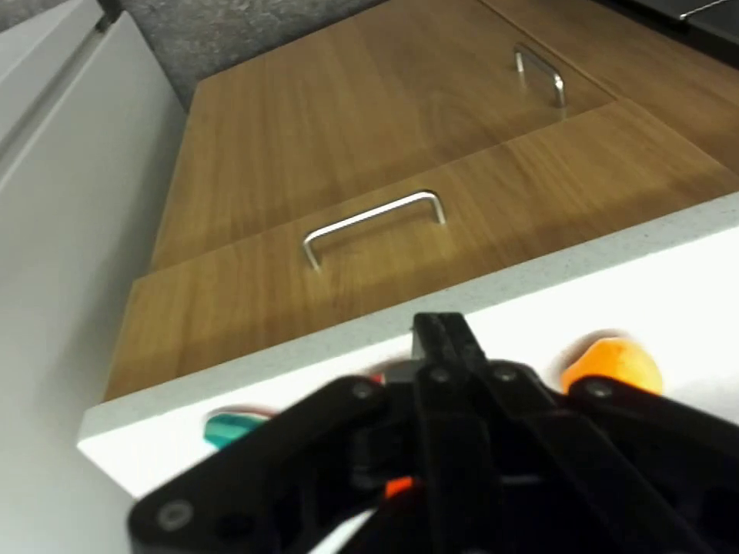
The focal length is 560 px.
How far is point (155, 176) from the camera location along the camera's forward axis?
2.702 feet

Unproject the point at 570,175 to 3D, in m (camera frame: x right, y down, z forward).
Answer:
(0.147, -0.075, 0.427)

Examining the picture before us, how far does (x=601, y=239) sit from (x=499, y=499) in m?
0.297

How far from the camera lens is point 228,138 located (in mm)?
723

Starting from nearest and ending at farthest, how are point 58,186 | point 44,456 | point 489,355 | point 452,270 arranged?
point 489,355, point 452,270, point 44,456, point 58,186

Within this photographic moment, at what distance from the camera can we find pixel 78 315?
0.522 m

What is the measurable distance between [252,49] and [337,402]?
107.8cm

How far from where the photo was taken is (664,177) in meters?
0.392

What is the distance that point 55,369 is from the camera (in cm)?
46.3

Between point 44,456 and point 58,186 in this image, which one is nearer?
point 44,456

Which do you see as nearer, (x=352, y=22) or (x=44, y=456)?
(x=44, y=456)

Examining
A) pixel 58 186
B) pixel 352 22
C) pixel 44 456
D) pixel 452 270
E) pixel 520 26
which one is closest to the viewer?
pixel 452 270

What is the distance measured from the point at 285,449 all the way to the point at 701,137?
1.429 ft

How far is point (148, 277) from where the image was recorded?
49.7cm

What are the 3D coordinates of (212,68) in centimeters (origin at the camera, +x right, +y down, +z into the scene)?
(-30.4, -40.3, 107.4)

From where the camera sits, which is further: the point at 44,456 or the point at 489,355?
the point at 44,456

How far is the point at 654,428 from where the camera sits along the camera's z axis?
111 millimetres

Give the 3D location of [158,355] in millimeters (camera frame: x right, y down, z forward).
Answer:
(-157, 58, 410)

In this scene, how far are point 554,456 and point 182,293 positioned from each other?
1.346 feet

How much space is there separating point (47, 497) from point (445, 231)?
355mm

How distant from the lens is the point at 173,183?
670 millimetres

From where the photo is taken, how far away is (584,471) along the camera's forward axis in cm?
9.1

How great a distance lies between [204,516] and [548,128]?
462 mm
